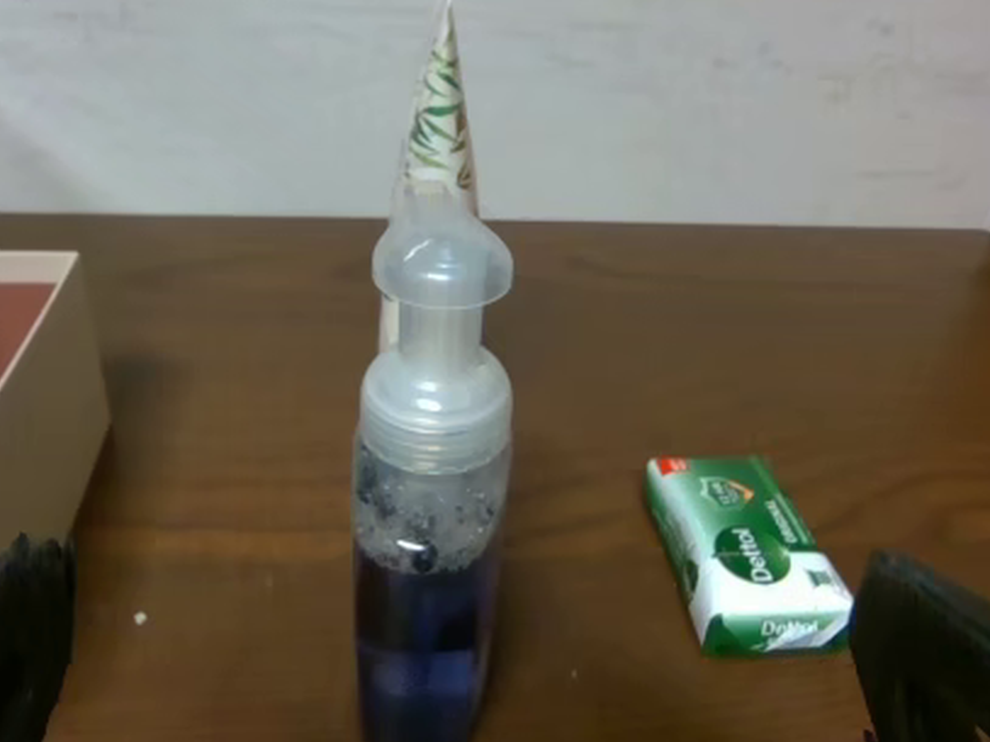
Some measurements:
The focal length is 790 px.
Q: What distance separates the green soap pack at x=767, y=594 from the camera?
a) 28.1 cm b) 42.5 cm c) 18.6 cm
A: a) 28.1 cm
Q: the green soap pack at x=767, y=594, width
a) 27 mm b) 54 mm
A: b) 54 mm
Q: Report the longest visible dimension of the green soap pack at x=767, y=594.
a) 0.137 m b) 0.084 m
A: b) 0.084 m
